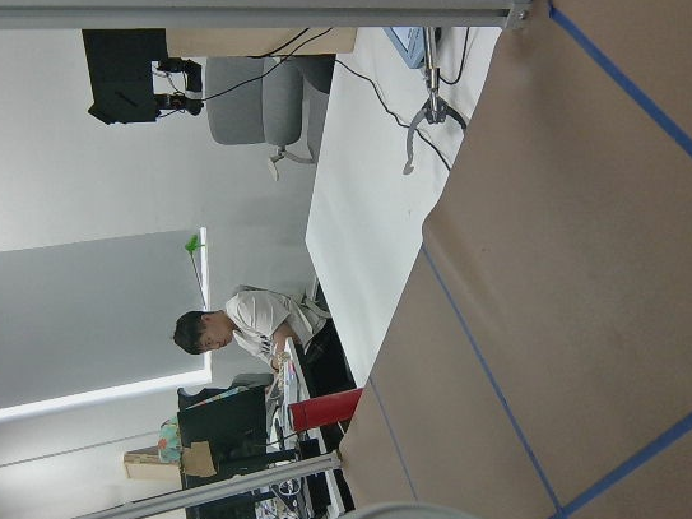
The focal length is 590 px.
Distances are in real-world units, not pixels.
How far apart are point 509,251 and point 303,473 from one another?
951 millimetres

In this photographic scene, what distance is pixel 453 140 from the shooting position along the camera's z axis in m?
0.947

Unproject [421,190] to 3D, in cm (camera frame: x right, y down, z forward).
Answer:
(13.8, -12.6, 107.8)

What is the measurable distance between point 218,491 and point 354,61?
1003 millimetres

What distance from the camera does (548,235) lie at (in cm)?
60.0

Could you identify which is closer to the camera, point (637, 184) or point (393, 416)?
point (637, 184)

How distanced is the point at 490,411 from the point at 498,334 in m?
0.114

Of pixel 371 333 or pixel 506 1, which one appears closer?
pixel 506 1

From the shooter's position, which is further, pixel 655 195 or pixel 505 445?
pixel 505 445

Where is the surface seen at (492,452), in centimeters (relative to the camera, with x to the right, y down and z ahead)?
(19.1, 25.1, 77.2)

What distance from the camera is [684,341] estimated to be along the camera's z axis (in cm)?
46.5

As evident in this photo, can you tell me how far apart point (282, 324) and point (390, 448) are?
5.209 feet

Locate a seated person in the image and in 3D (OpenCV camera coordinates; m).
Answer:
(247, 323), at (-0.448, 0.291, 2.701)

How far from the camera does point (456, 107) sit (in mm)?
920

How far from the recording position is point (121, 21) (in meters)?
0.457

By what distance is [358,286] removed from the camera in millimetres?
1472

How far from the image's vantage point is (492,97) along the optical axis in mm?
656

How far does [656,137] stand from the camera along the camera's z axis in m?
0.460
